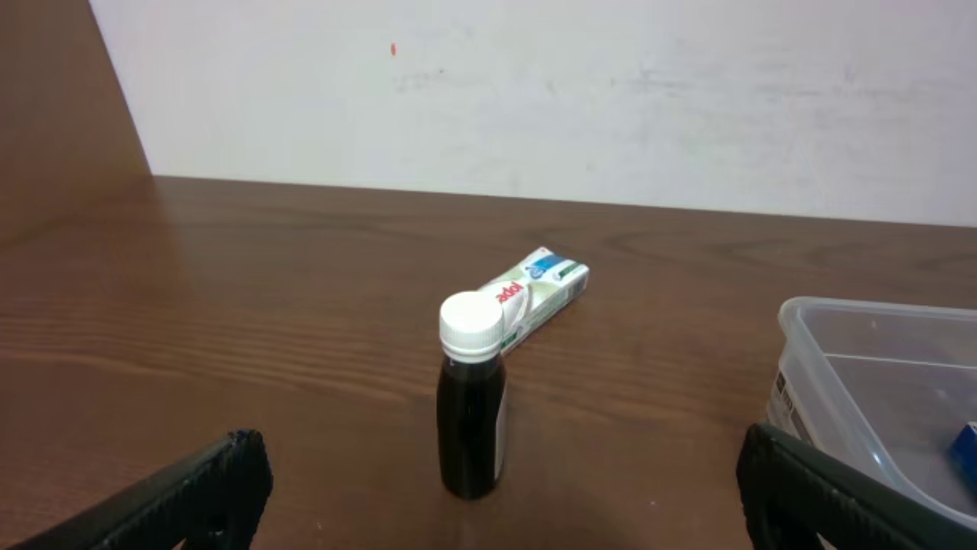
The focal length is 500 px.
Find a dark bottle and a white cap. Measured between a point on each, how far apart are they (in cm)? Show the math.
Dark bottle: at (473, 372), depth ~ 23.3 cm
White cap: at (469, 307), depth ~ 23.2 cm
Offset in the image plane ~ 3.0 cm
Depth offset = 23.3 - 23.2 = 0.1 cm
Straight-line distance = sqrt(offset in the image plane**2 + depth offset**2) = sqrt(3.0**2 + 0.1**2) = 3.0 cm
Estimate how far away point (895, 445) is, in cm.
30.1
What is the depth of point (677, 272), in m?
0.473
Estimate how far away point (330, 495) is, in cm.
27.0
